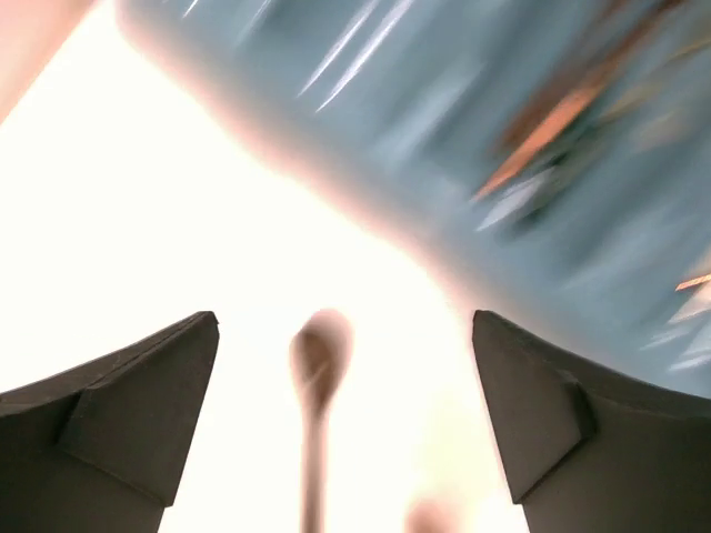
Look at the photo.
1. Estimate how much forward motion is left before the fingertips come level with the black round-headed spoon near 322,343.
2.4 inches
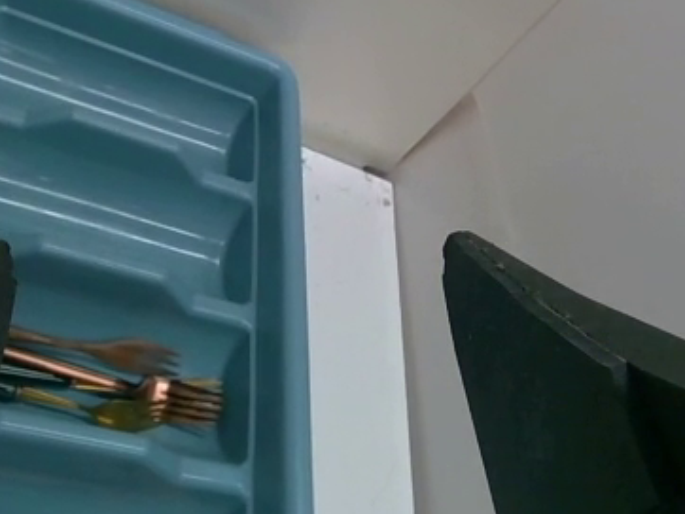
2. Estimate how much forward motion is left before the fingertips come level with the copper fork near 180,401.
4.9 inches
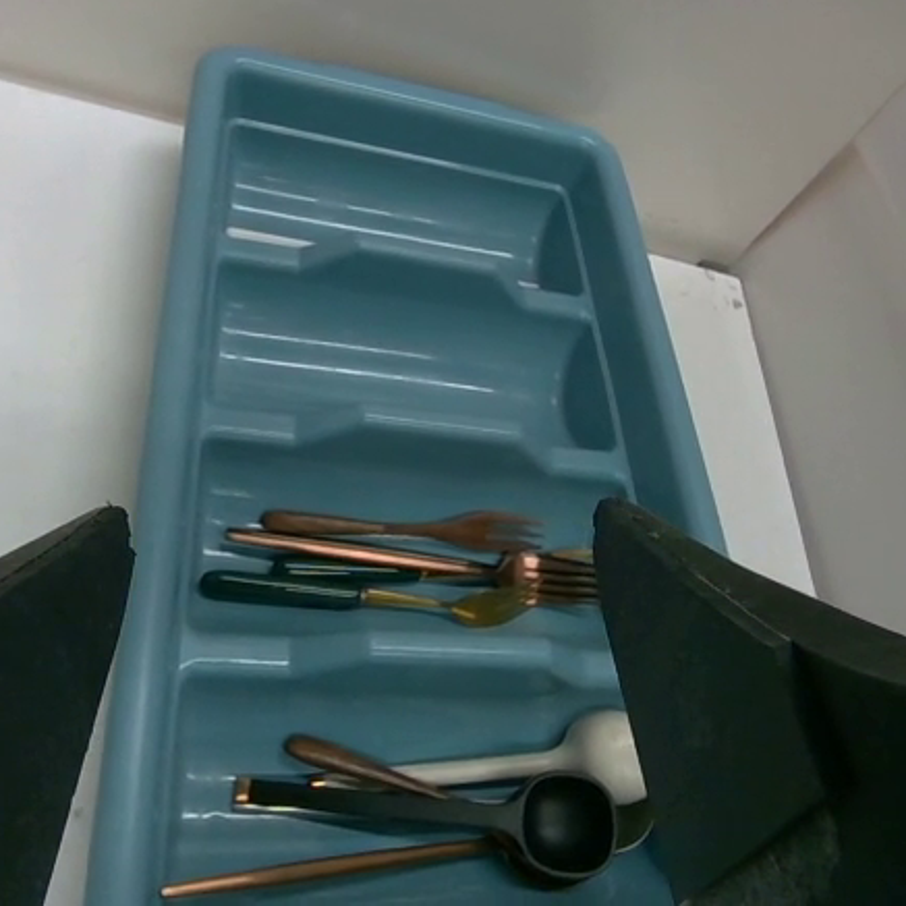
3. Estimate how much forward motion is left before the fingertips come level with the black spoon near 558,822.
0.6 inches
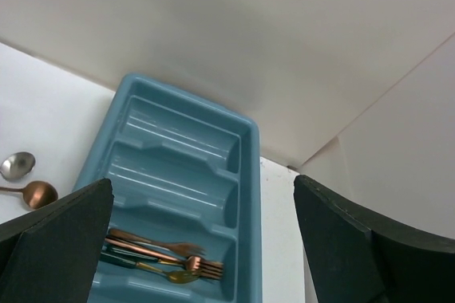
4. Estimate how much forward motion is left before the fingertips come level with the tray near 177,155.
10.6 inches
